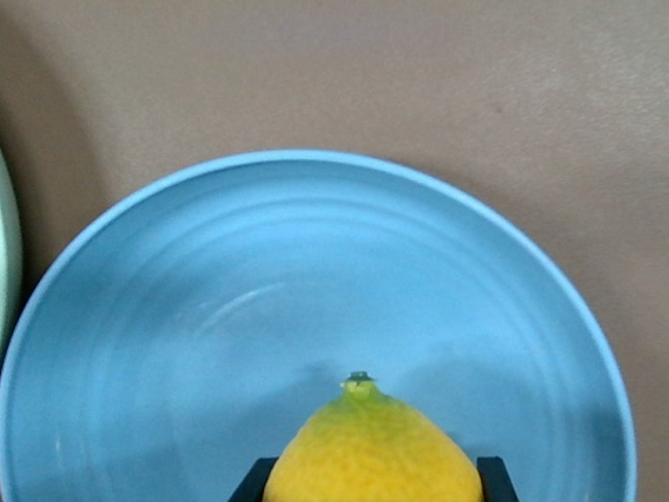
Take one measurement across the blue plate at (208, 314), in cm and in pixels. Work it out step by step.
True size ≈ 18.0 cm
Edges: (4, 363), (605, 342)
Size in the image = √((605 - 4)² + (363 - 342)²) = 601 px
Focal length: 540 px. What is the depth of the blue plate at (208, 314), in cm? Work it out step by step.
Distance = focal length · true size / size in the image = 540 · 18.0 / 601 = 16.2 cm
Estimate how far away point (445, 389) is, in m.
0.17
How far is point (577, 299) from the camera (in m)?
0.15
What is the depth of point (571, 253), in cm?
17.6
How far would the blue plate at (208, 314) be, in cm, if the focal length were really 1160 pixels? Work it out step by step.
Distance = focal length · true size / size in the image = 1160 · 18.0 / 601 = 34.7 cm
